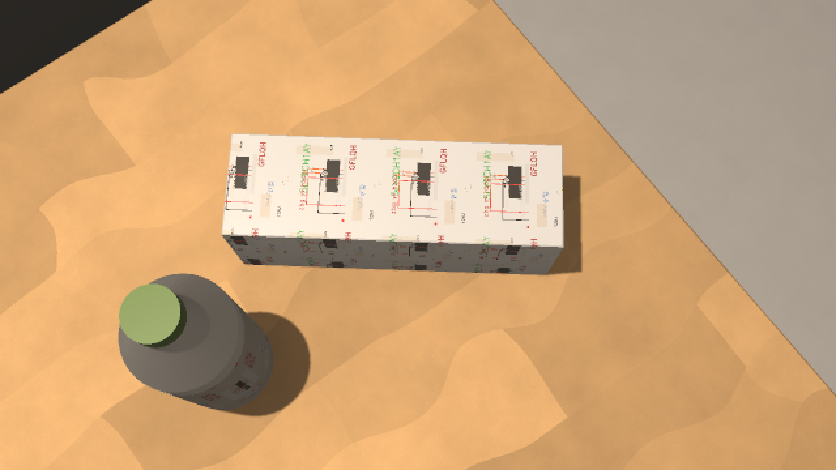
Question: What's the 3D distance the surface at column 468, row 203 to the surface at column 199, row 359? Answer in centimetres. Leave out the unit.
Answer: 19

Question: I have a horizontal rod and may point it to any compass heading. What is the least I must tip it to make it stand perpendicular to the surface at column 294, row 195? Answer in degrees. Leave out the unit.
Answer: 90

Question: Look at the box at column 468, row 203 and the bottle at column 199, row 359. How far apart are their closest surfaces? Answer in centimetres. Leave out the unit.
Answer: 4

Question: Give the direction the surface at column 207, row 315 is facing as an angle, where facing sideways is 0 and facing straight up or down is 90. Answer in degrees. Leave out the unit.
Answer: 30

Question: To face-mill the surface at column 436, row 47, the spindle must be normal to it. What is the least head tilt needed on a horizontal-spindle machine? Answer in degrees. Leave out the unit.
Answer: 90

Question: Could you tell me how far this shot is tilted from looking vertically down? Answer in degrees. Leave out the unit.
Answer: 16

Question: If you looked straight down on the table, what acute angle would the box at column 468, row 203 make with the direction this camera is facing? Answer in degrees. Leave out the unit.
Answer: 89

